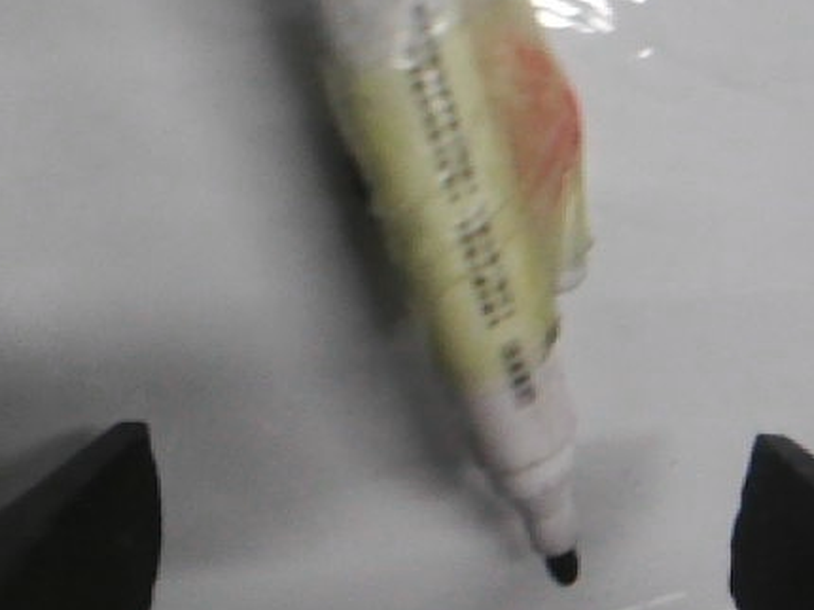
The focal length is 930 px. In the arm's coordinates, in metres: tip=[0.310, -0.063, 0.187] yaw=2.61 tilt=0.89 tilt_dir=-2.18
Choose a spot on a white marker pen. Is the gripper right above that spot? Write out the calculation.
White marker pen: pixel (451, 218)
Spot straight below the gripper: (418, 560)
Offset right in the image ≈ -0.003 m
Offset up in the image ≈ 0.025 m
Image right, in the arm's axes = (cos(yaw), sin(yaw)) = (cos(2.61), sin(2.61)) = (-0.862, 0.507)
Image up, in the arm's axes = (-sin(yaw), cos(yaw)) = (-0.507, -0.862)
Move = offset right × image right + offset up × image up = -0.003 × (-0.862, 0.507) + 0.025 × (-0.507, -0.862) = (-0.010, -0.023) m
Goal = tip + move = (0.310, -0.063) + (-0.010, -0.023) = (0.300, -0.086) m
Distance to move = √((-0.010)² + (-0.023)²) = 0.025 m
Lined up (within 0.02 m)? 0.025 ≥ 0.02, so no
